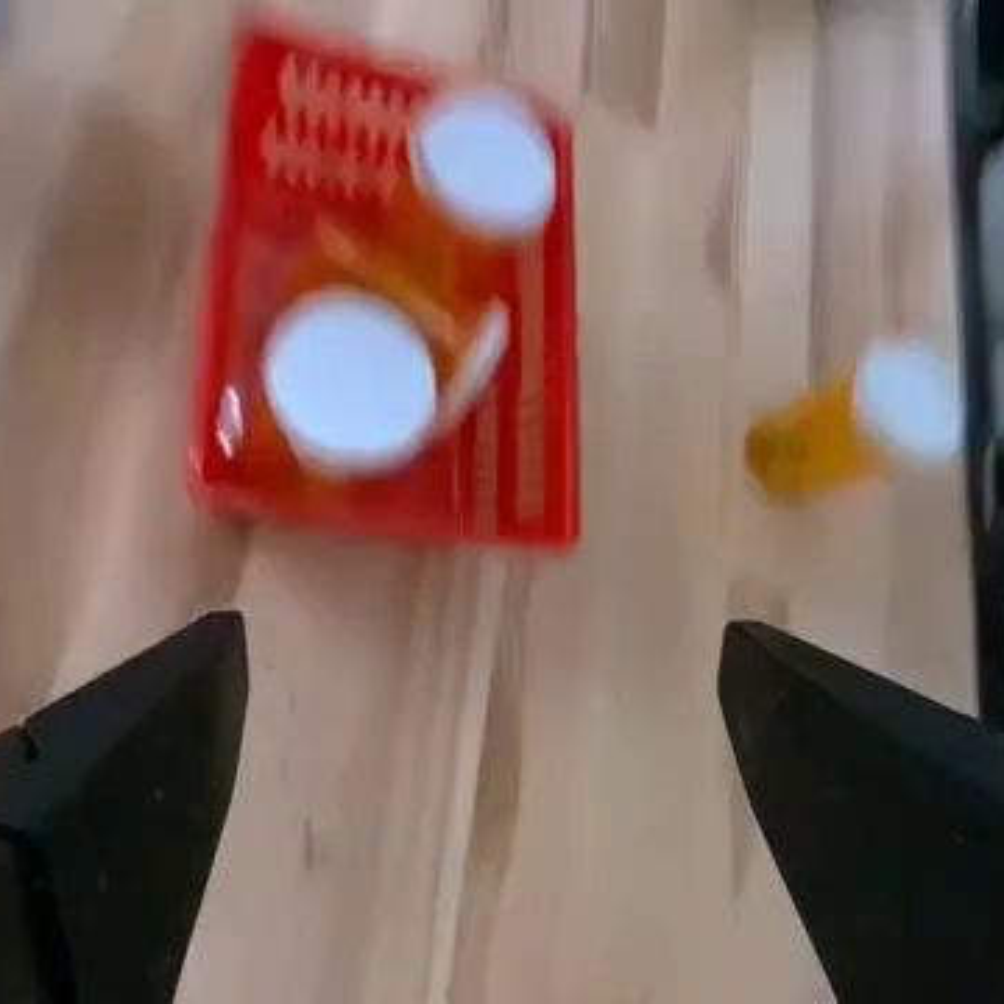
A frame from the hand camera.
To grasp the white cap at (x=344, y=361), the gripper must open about 1.8 inches.
